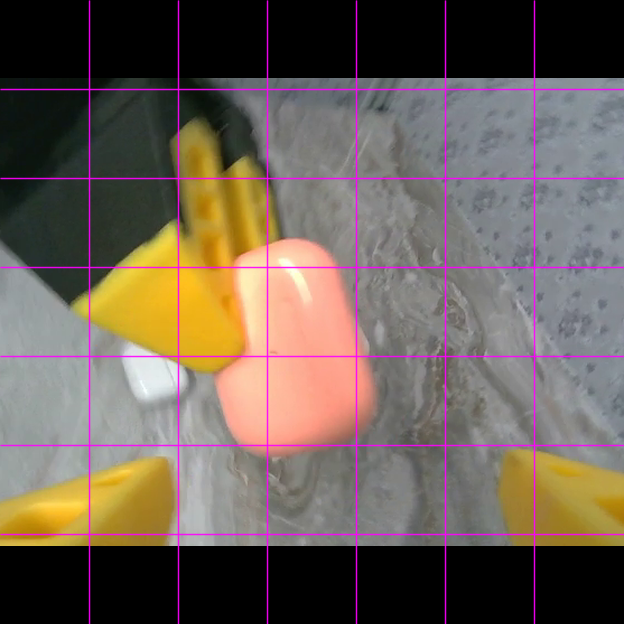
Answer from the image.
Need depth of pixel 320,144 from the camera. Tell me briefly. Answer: Depth: 66.0 cm.
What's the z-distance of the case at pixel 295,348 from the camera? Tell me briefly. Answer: Roughly 11.4 cm from the viewpoint.
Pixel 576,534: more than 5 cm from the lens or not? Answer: Yes
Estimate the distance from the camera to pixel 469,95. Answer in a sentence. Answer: Its depth is about 66.5 cm.
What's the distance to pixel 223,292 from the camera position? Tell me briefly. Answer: Depth: 11.4 cm.
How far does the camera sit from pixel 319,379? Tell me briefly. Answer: Around 11.3 cm.
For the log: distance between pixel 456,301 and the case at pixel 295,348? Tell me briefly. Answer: About 49.1 cm.
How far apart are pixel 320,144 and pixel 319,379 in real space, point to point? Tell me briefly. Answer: ~61.2 cm
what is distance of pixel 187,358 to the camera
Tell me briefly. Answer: Maybe 11.7 cm.
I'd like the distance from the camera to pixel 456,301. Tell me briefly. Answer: Looks like 56.5 cm.
